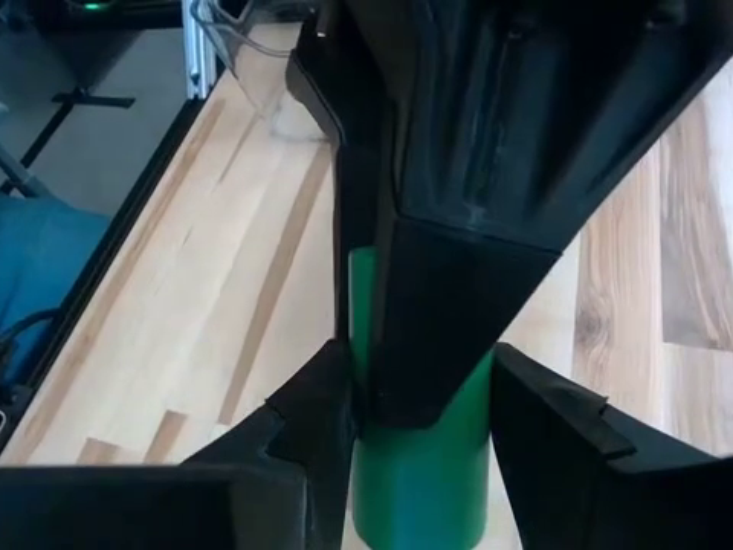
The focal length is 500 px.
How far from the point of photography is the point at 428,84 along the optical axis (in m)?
0.064

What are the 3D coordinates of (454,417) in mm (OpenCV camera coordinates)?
(16, 26, 90)

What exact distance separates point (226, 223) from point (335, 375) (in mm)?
296

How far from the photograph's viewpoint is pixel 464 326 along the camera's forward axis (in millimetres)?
80

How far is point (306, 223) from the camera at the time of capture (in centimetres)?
34.6

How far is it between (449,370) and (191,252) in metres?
0.307

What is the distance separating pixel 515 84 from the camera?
66 mm

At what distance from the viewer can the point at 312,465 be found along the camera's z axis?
6.8 centimetres

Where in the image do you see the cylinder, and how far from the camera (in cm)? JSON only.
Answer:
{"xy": [422, 482], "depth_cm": 9.2}

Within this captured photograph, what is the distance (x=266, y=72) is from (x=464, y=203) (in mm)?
332

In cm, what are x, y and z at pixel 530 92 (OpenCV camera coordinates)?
(2.2, -2.5, 6.7)

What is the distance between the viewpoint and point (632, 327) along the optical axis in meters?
0.257

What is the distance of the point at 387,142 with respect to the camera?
7.3 centimetres

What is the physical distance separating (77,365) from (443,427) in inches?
12.30

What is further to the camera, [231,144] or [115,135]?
[115,135]

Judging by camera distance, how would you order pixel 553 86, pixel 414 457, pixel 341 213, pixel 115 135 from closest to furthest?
pixel 553 86 < pixel 414 457 < pixel 341 213 < pixel 115 135

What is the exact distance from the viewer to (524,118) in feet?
0.224

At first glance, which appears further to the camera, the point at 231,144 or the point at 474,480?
the point at 231,144
